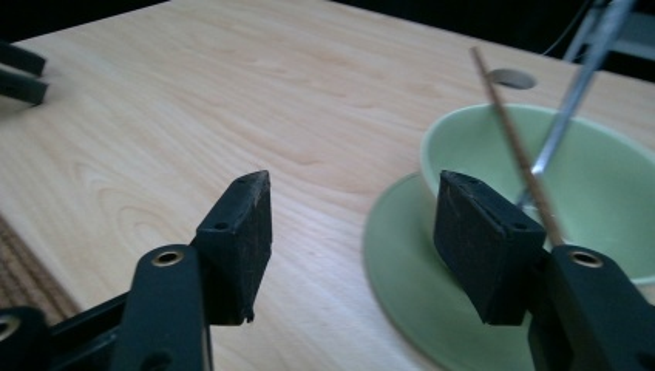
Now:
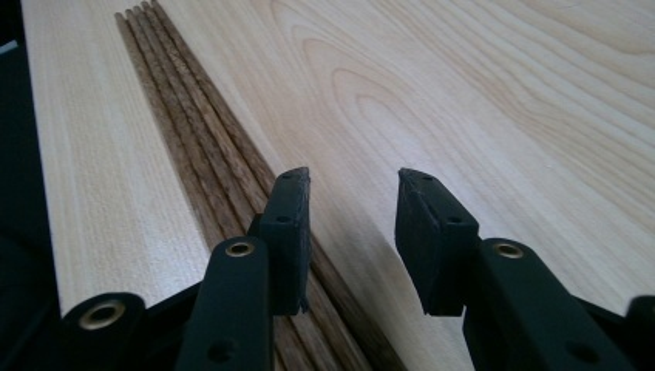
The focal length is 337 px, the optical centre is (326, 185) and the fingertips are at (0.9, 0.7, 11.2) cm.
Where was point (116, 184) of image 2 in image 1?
out of view
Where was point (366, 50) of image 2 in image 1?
[145, 190]
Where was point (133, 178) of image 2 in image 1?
out of view
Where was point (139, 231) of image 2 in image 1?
out of view
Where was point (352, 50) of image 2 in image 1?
[135, 191]
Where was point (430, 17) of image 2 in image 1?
[191, 160]
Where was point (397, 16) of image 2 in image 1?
[169, 161]
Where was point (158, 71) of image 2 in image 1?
out of view
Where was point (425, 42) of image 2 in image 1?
[186, 178]
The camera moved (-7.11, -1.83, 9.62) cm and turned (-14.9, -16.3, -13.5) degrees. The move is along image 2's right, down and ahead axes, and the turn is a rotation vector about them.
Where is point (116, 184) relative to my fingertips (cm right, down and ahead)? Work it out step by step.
Match in image 1: out of view, so can't triangulate
Depth ≈ 14.0 cm
Right of the camera = (x - centre x) · depth / focal length = (116 - 326) · 14.0 / 337 = -8.7 cm
Down from the camera = (y - centre y) · depth / focal length = (184 - 185) · 14.0 / 337 = 0.0 cm
From the fingertips = (right, down, depth) - fingertips = (-8.7, 0.0, 14.0) - (0.9, 0.7, 11.2) = (-9.6, -0.7, 2.8) cm
Between the fingers? no
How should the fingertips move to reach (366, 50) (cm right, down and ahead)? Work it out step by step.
Match in image 1: (145, 190)
Lens distortion: small
With the camera's turn undone = (145, 190) rotated by (14.9, 16.3, 13.5) degrees = (263, 75)
Parallax in x = 263 - 366 = -103 px
Pixels from centre = 263 - 326 = -63 px
Depth = (focal length · move right - pixels from centre · move ahead) / parallax = (337 · (-7.11) - (-63) · 9.62) / (-103) = (-2396.07 - (-606.06)) / (-103) = -1790.01 / (-103) = 17.4 cm
Right of the camera = (x - centre x) · depth / focal length = (366 - 326) · 17.4 / 337 = 2.1 cm
Down from the camera = (y - centre y) · depth / focal length = (50 - 185) · 17.4 / 337 = -7.0 cm
From the fingertips = (right, down, depth) - fingertips = (2.1, -7.0, 17.4) - (0.9, 0.7, 11.2) = (1.2, -7.7, 6.2) cm
Between the fingers? no
